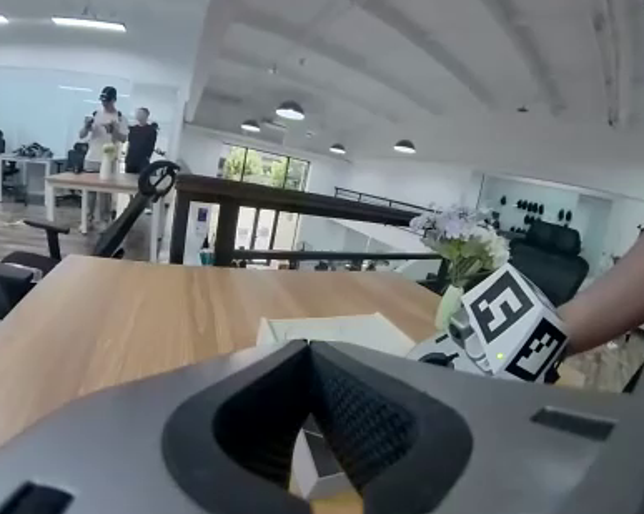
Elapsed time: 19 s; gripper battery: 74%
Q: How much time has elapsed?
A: 19 s
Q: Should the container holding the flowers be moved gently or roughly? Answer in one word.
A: Gently
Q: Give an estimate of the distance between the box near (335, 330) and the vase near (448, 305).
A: 0.39 m.
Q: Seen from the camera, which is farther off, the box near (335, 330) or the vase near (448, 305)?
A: The vase.
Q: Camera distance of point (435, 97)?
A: 4.59 m.
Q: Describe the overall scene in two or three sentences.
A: A dark gripper is in the foreground over a wooden table, with a white box-like item and a vase of pale flowers on it. On the right, an arm reaches in beside a white device with black square markers. Behind is a bright, open office with desks, chairs, hanging lamps and two people standing on the left.
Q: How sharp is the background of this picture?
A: Somewhat soft and blurry
